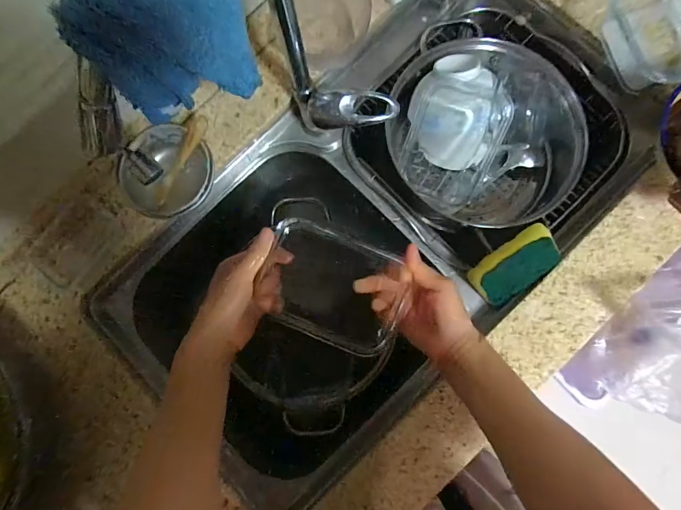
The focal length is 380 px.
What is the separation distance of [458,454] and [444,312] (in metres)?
0.194

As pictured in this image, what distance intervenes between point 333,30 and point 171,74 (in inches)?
13.08

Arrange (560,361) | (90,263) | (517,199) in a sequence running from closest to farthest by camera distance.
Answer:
(560,361) < (90,263) < (517,199)

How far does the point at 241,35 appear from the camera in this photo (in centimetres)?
31.3

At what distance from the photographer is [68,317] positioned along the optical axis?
19.84 inches

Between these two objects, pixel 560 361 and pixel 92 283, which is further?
pixel 92 283

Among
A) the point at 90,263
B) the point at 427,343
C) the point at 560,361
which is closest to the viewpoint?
the point at 427,343

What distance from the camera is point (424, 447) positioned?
461 millimetres

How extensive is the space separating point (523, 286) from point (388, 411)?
0.236 meters

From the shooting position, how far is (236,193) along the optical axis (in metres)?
0.567

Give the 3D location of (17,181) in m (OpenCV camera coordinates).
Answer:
(-0.377, -0.085, 0.442)

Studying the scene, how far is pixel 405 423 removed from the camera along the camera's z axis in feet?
1.542

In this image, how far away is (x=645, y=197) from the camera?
0.479 m

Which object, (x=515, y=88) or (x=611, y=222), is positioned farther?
(x=515, y=88)

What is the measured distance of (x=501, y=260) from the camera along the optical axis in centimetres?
46.4

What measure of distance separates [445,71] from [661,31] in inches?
11.51

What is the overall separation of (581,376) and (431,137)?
15.04 inches

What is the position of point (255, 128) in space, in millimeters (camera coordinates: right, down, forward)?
(-117, -174, 523)

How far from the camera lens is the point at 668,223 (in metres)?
0.473

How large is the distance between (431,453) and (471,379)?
0.463ft

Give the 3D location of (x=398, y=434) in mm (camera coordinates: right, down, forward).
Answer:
(72, 222, 467)

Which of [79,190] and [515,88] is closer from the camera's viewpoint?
[79,190]

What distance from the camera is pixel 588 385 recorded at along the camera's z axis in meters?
0.497
